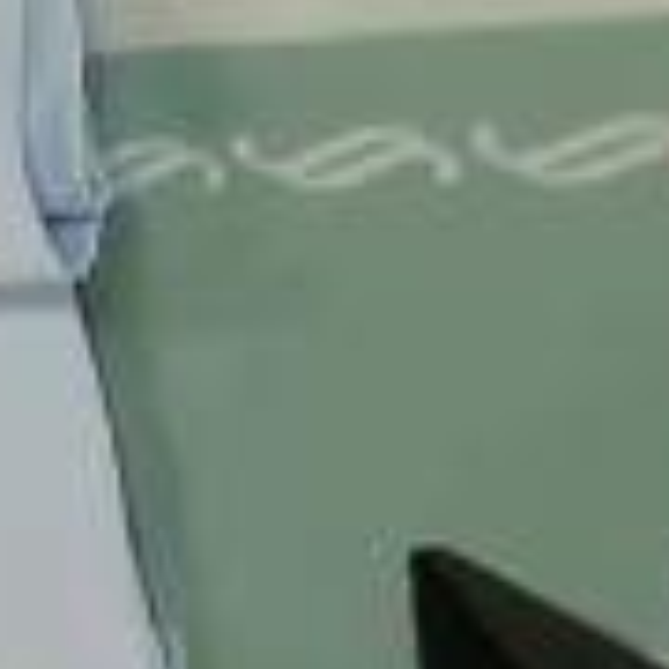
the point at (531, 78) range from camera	25.0 cm
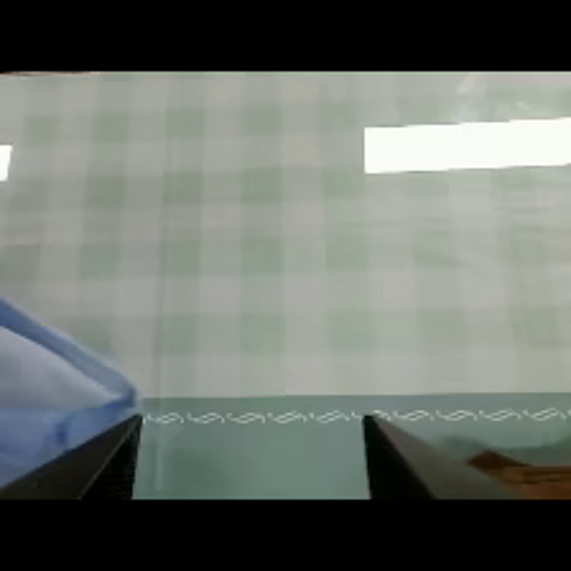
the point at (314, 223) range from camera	57.1 cm
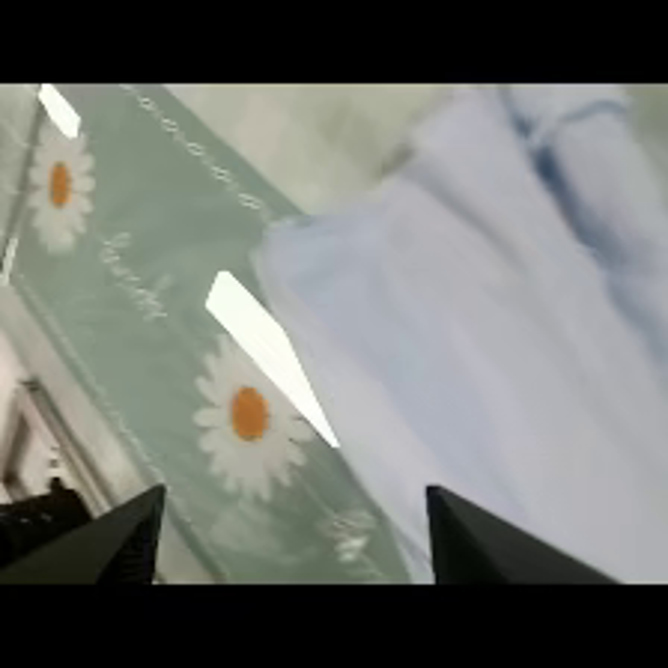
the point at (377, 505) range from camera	40.1 cm
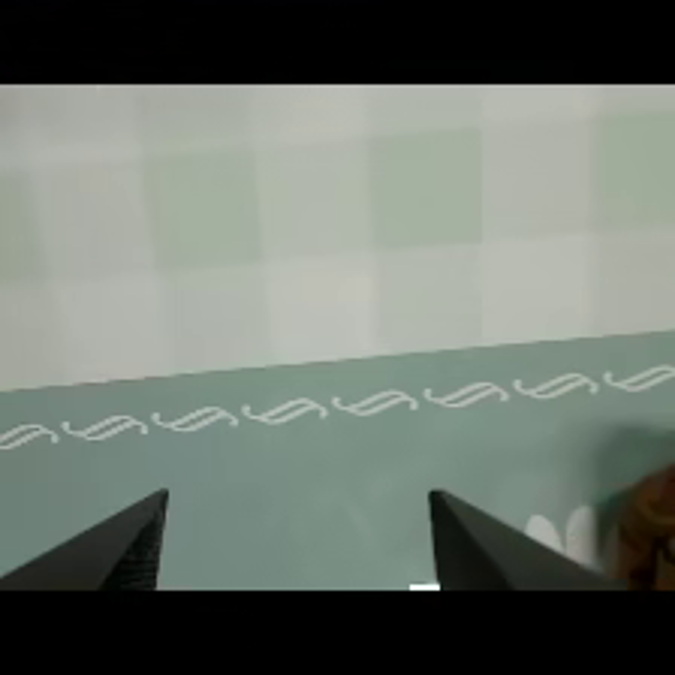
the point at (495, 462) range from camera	29.6 cm
